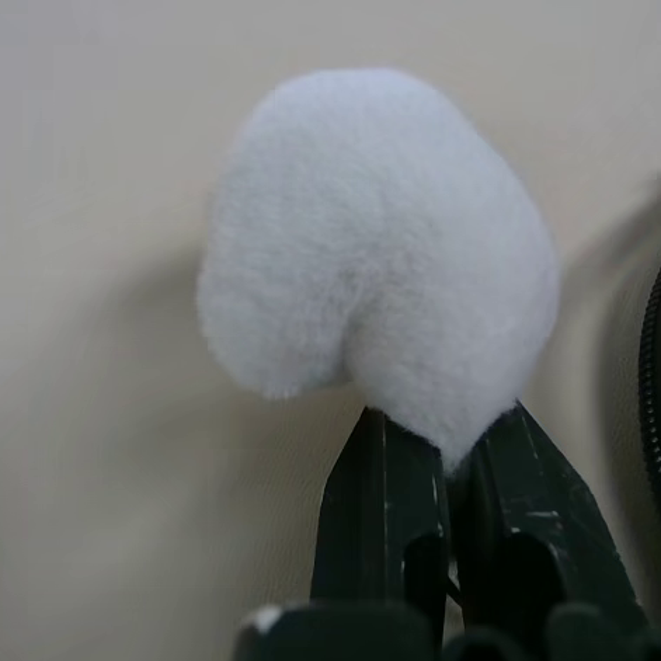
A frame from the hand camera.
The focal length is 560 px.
I'm curious how wide the fluffy white pompom is. [cm] Tell me briefly.
Answer: Something like 4.7 cm.
